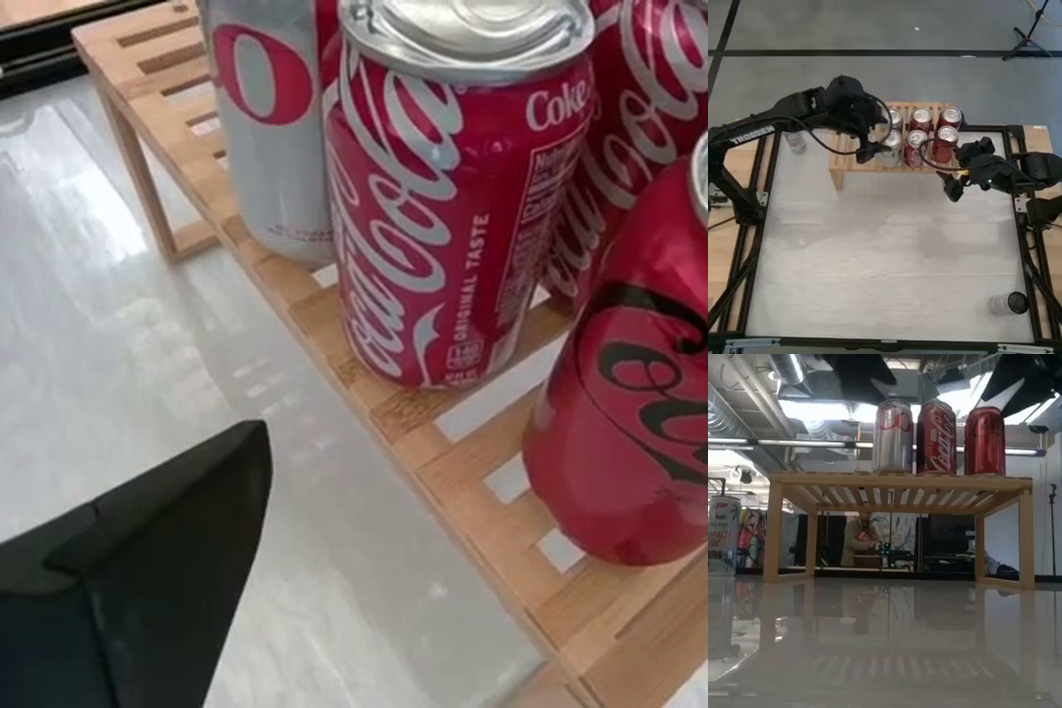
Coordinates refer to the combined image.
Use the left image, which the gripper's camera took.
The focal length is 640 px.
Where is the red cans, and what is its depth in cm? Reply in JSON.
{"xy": [455, 197], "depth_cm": 14.1}
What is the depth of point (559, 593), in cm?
19.3
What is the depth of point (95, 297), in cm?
44.3
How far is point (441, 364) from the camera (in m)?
0.199
